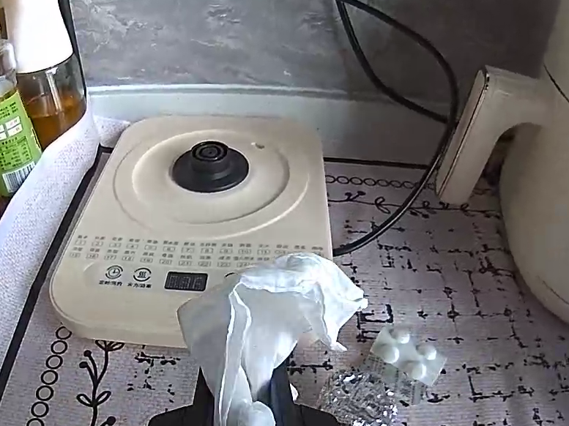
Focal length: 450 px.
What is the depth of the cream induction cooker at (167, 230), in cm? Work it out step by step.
Actual span ≈ 17.0 cm
Endpoints: (73, 229), (330, 233)
Apparent span = √((330 − 73)² + (233 − 229)²) = 257 px
Depth = focal length × actual span / apparent span = 450 × 17.0 / 257 = 29.8 cm
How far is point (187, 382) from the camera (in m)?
0.247
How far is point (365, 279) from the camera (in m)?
0.295
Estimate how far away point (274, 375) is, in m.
0.102
